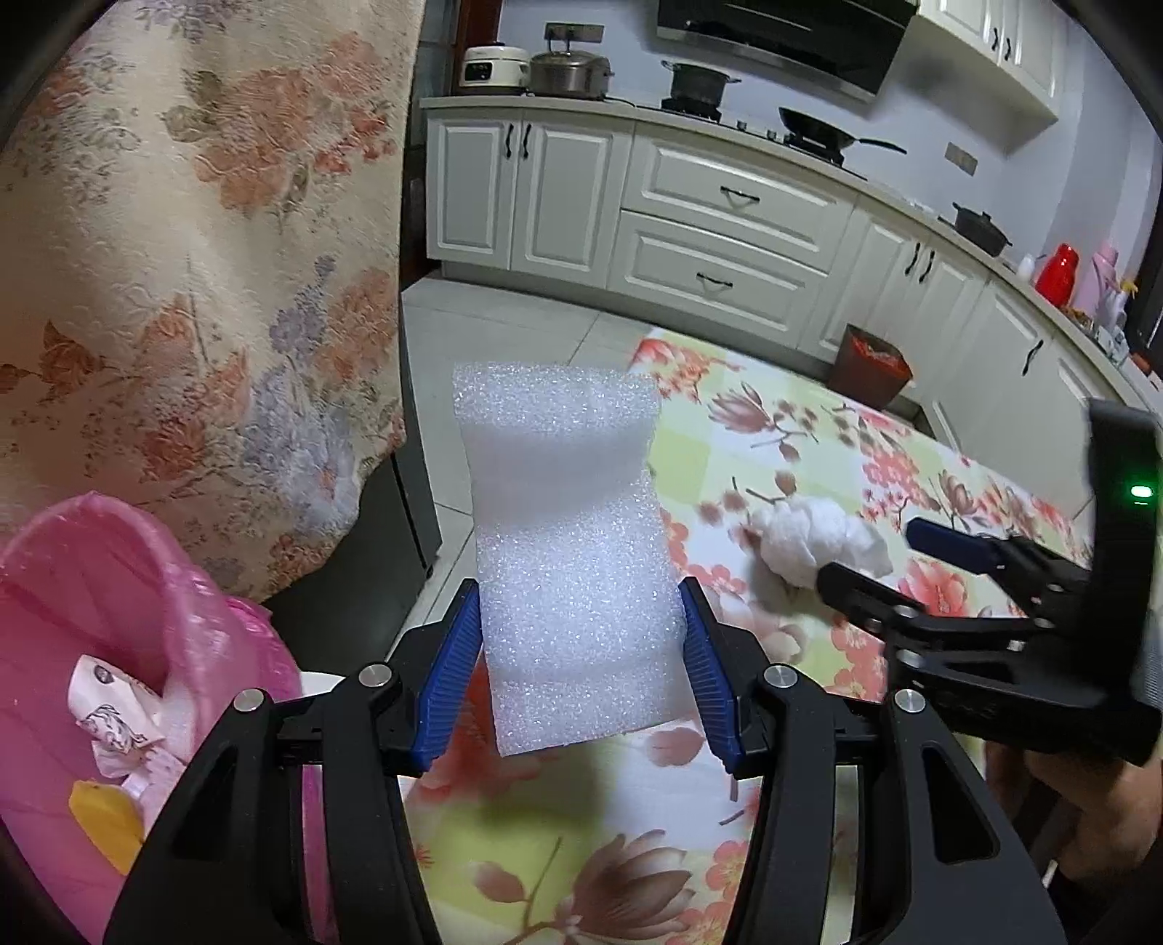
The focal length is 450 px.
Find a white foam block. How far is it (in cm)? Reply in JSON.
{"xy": [583, 621], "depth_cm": 10.8}
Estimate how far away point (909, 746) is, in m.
0.050
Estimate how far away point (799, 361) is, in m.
1.522
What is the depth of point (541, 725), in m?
0.098
